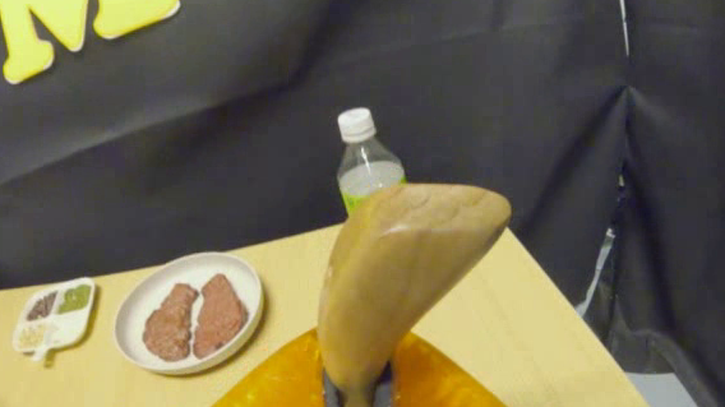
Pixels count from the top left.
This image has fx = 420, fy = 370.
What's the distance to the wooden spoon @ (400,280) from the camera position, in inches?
3.5in

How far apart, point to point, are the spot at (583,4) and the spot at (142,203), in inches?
35.5in

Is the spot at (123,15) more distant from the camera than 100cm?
No

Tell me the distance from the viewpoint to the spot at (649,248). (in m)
0.765m

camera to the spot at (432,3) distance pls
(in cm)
57.4cm

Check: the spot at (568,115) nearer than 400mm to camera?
No

